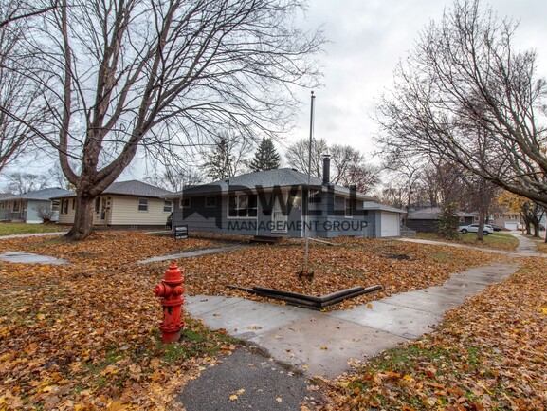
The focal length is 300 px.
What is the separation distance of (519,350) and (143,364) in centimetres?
396

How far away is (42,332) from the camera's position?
11.8 feet

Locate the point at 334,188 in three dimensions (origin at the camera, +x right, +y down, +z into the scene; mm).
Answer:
(3047, -848, 14858)

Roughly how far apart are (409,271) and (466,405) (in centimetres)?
628

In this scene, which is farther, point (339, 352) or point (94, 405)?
point (339, 352)

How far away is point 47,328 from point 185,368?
6.86ft

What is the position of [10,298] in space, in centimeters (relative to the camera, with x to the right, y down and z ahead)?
(-417, 148, 475)

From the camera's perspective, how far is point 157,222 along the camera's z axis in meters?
24.5

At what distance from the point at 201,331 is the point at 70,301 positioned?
2.44 meters

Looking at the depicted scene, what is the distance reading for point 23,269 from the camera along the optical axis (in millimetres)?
7313

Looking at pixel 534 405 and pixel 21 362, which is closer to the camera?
pixel 534 405

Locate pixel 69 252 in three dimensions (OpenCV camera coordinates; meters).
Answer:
(-6.97, 1.63, 10.23)

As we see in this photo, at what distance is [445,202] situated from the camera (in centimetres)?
2416

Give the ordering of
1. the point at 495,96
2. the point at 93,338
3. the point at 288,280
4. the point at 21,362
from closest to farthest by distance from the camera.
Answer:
the point at 21,362
the point at 93,338
the point at 288,280
the point at 495,96

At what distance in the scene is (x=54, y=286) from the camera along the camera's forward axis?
564 cm

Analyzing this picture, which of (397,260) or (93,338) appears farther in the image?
(397,260)

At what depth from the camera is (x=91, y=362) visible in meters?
3.00

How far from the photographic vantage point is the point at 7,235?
15.3 m

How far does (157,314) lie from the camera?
435 centimetres

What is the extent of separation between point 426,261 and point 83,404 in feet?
34.0

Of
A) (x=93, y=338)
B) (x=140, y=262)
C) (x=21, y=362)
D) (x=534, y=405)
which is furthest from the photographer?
(x=140, y=262)

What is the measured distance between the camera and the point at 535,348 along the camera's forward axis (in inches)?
128

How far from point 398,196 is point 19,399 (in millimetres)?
50414
